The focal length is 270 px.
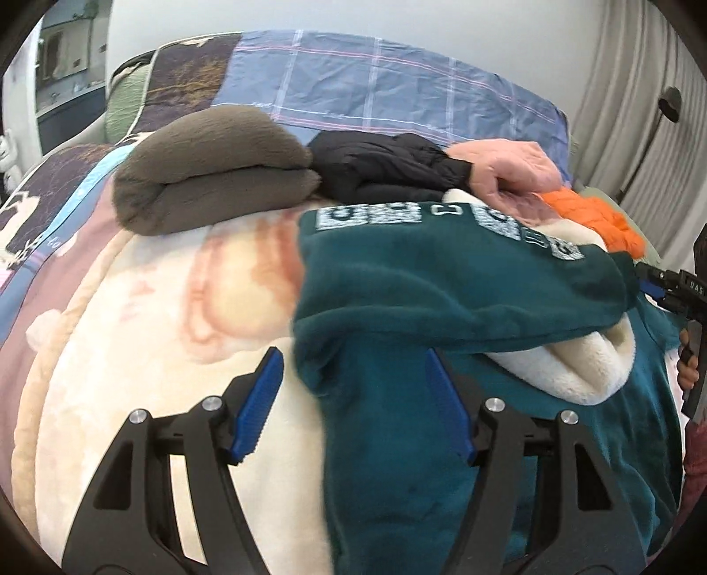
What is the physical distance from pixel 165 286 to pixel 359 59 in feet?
3.273

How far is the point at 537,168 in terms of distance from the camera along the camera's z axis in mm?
350

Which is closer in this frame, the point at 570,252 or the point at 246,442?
the point at 246,442

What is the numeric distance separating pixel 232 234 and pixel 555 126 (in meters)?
1.410

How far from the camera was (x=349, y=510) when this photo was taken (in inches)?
4.20

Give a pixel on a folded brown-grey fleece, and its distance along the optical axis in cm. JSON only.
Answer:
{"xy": [212, 173], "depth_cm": 26.2}

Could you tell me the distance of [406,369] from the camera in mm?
157

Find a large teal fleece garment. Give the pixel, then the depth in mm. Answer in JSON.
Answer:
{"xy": [464, 301], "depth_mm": 175}

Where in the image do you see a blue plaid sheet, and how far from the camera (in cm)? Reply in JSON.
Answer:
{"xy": [376, 89], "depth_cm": 78.4}

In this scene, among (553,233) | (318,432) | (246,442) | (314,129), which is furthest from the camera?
(314,129)

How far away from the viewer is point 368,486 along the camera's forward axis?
0.388 ft

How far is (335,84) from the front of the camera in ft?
2.508

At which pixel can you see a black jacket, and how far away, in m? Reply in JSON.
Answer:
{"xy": [380, 164], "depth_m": 0.322}

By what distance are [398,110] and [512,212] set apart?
2.253ft

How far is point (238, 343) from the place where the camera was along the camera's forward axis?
0.601ft

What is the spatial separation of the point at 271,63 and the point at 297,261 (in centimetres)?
91.7

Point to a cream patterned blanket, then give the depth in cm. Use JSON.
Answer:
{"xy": [177, 310], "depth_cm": 19.8}

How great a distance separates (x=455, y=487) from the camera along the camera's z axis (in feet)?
0.402

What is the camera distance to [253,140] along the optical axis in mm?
248

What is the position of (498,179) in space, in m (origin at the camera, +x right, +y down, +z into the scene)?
(0.220, -0.155, 0.347)

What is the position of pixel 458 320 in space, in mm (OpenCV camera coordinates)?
(63, 22, 152)

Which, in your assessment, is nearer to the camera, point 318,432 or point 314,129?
point 318,432
